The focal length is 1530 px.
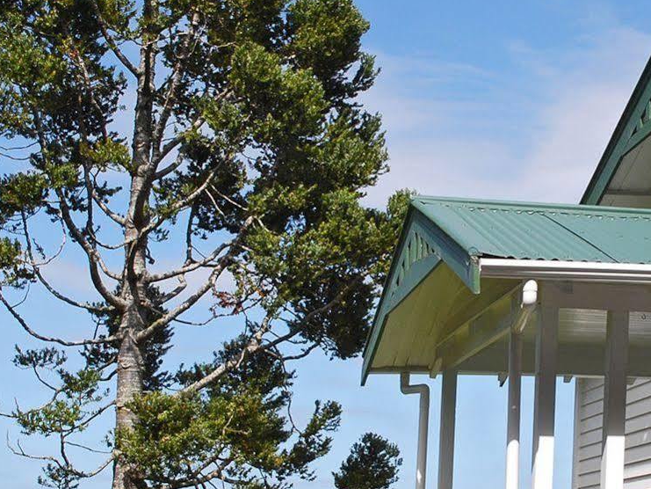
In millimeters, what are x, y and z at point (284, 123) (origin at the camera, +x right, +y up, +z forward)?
(-498, 1499, 19206)

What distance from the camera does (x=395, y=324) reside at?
11982 millimetres

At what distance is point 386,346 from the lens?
12.7m

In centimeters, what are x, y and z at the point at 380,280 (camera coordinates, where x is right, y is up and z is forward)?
(68, -45, 1880)

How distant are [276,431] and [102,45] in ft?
17.5

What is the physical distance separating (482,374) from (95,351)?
8370 mm

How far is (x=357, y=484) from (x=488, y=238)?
11.1m

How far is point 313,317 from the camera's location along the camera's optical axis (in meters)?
19.4

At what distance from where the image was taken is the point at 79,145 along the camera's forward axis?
19451 mm

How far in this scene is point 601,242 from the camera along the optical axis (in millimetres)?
9174

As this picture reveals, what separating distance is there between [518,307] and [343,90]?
37.0 ft

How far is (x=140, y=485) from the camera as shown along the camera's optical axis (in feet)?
61.1

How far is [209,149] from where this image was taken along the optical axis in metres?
19.7

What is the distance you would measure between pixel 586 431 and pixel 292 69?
20.5 feet

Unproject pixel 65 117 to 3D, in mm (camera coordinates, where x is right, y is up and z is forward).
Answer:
(-3207, 1579, 19640)

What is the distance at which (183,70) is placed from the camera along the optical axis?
19810mm

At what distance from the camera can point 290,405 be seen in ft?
63.8
